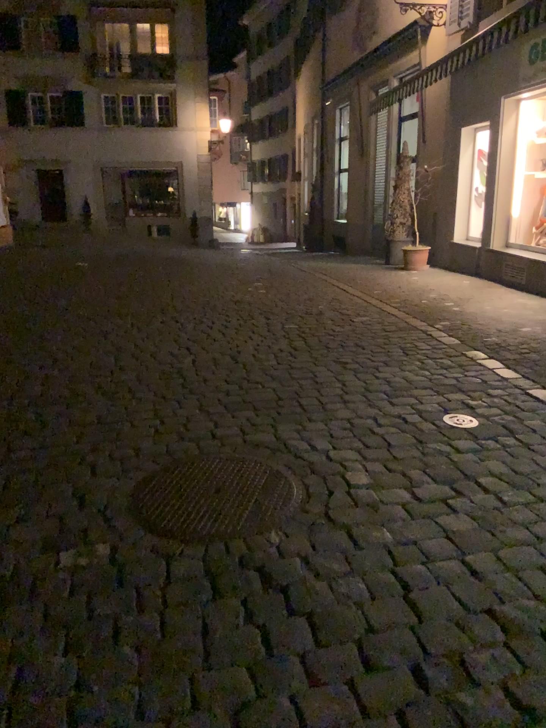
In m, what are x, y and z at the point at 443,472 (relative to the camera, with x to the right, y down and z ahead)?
(0.80, 0.54, 2.81)

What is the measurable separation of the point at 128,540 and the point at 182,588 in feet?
1.16

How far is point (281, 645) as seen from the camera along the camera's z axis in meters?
1.76

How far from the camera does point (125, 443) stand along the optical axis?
305 cm

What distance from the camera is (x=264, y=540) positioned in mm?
2223

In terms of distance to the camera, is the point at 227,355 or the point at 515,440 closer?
the point at 515,440

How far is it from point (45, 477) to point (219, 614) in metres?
1.21

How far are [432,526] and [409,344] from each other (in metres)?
2.77

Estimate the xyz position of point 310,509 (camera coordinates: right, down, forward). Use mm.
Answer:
(155, 621, 2439)

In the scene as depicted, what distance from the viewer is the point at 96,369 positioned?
4.27m

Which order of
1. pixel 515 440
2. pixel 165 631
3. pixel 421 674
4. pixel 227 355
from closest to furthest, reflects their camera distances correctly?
pixel 421 674
pixel 165 631
pixel 515 440
pixel 227 355

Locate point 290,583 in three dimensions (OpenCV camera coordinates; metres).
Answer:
(0.06, 0.75, 2.00)

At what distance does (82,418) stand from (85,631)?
1719 mm

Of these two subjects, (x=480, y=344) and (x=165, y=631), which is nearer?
(x=165, y=631)

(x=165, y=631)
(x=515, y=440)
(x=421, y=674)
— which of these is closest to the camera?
(x=421, y=674)

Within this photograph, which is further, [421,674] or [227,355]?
[227,355]

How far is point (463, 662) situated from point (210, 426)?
186cm

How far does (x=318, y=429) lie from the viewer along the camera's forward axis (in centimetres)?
325

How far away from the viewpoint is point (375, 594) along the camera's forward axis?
1.96m

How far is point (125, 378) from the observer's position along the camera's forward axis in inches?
161

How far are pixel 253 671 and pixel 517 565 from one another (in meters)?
1.01

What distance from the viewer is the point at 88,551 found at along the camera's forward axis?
215cm

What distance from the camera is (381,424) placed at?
11.0 feet
